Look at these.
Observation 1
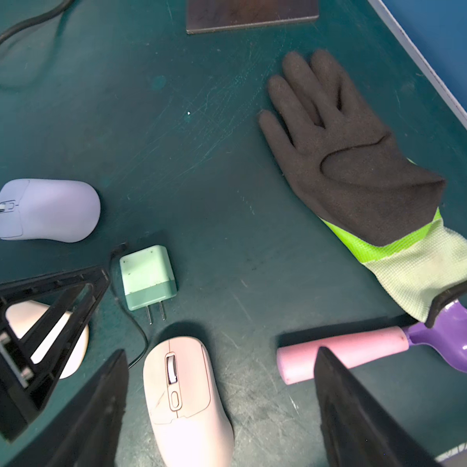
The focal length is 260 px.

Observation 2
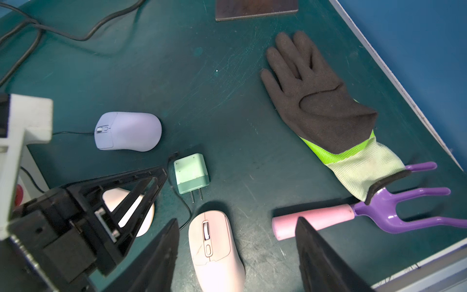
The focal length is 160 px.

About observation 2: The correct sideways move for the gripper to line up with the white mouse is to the left.
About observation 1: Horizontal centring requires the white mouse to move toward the right.
